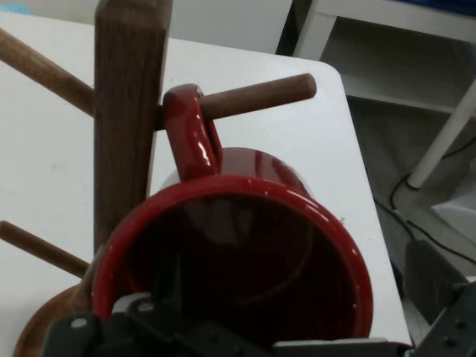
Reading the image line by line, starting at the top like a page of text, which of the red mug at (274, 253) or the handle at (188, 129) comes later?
the red mug
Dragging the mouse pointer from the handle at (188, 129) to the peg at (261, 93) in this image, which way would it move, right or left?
right
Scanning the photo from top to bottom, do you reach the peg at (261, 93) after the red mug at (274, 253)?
no
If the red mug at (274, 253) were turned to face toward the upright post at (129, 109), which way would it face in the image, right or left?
left
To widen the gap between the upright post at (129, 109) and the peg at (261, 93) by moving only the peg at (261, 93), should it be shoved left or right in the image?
right
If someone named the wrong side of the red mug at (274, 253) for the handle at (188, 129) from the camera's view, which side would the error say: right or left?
right
